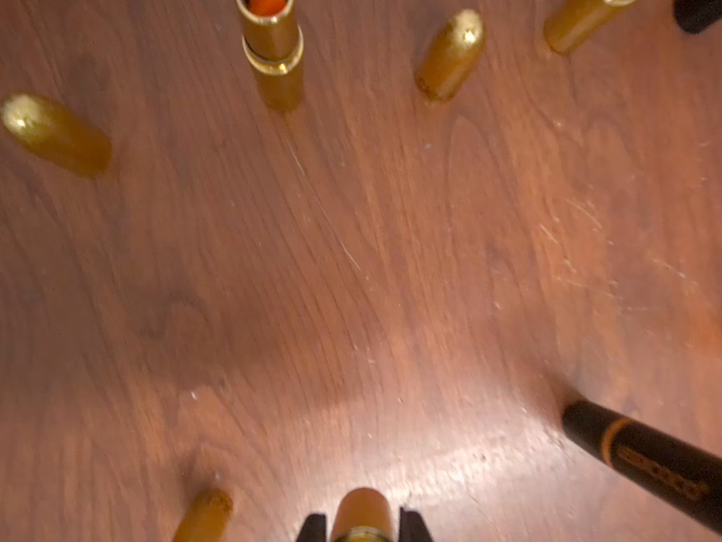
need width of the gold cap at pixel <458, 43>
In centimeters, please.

approx. 1.8 centimeters

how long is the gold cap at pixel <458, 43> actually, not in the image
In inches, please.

approx. 1.4 inches

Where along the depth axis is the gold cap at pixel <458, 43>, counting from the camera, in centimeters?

approx. 14.3 centimeters

